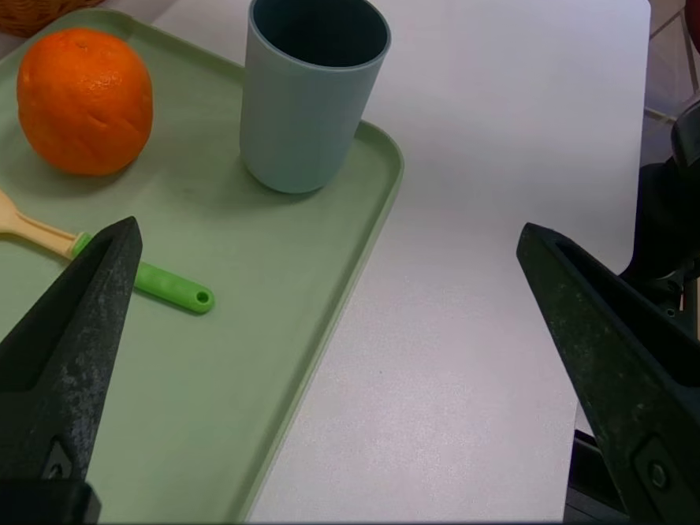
width of the orange located at (x=84, y=87) in scene: 6.7 centimeters
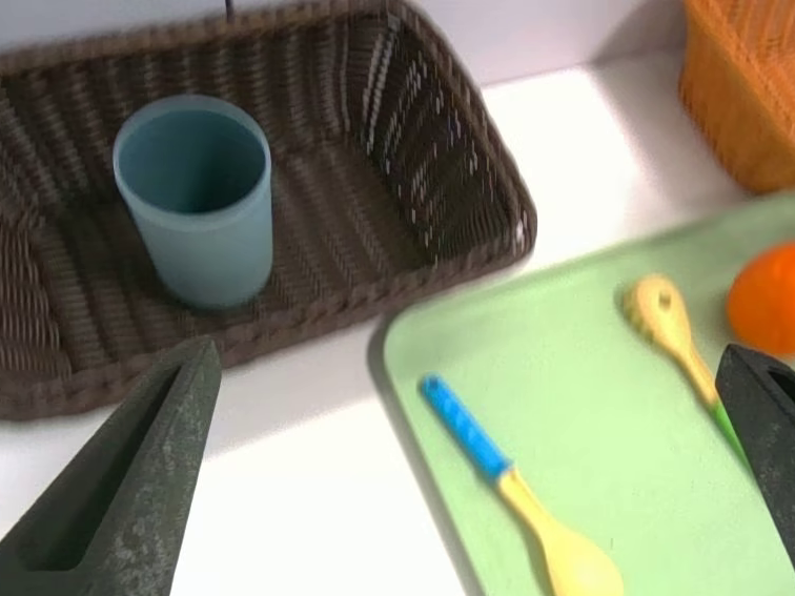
width of the grey-blue cup located at (x=190, y=145) in scene: 6.7 centimeters
